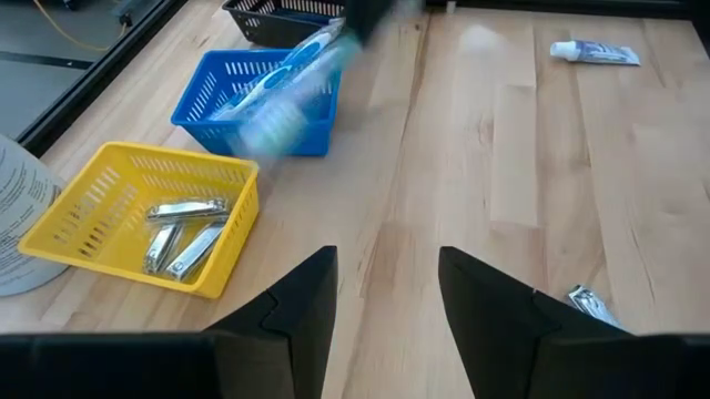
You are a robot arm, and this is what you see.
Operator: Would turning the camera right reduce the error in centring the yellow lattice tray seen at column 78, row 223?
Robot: no
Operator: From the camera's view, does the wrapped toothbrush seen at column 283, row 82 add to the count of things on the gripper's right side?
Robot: no
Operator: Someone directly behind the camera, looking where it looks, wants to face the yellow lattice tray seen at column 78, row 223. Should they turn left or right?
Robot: left
